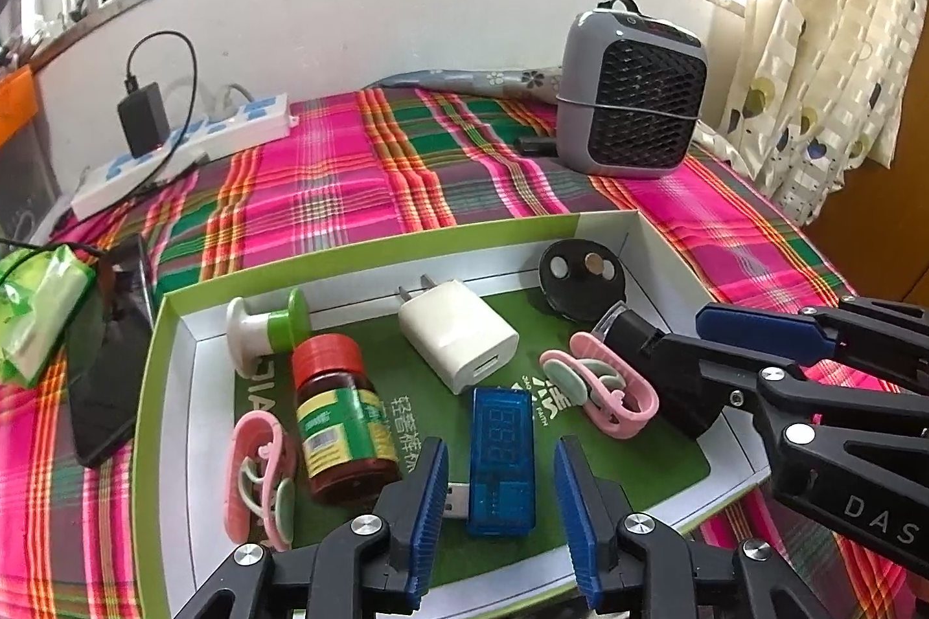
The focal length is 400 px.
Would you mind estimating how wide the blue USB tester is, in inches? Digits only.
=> 0.9
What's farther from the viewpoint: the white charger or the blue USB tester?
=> white charger
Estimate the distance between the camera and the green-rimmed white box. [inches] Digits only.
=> 5.1
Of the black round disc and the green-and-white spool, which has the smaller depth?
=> green-and-white spool
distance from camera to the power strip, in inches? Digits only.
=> 9.6
